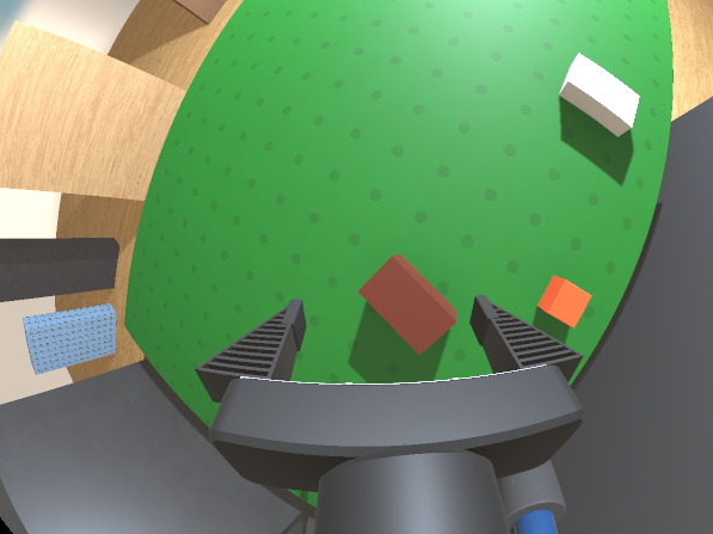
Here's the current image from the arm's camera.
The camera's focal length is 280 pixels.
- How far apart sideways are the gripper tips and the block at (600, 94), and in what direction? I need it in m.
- 0.20 m right
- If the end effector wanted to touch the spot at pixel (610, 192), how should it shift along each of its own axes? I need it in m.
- 0.22 m right, 0.06 m up, 0.09 m forward
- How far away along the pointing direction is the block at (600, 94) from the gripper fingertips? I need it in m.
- 0.10 m
